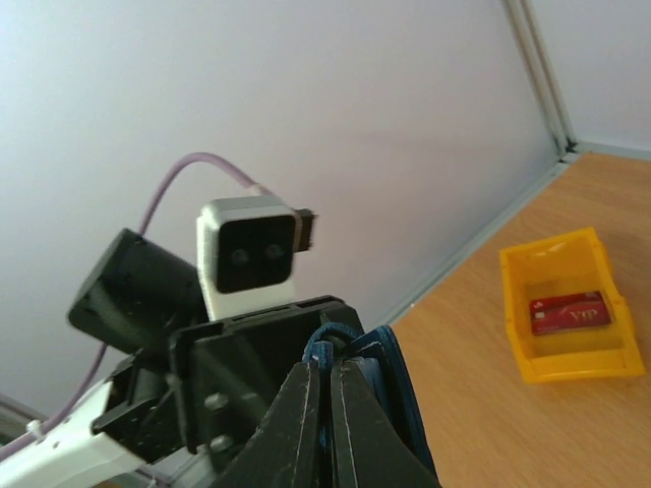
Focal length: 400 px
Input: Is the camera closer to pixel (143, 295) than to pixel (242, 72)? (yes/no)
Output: yes
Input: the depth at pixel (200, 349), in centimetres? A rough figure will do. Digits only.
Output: 17
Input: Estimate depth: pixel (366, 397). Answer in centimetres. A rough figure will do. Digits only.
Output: 7
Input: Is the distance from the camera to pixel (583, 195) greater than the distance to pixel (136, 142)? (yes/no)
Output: yes
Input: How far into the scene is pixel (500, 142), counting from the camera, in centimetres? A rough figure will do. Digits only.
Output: 74
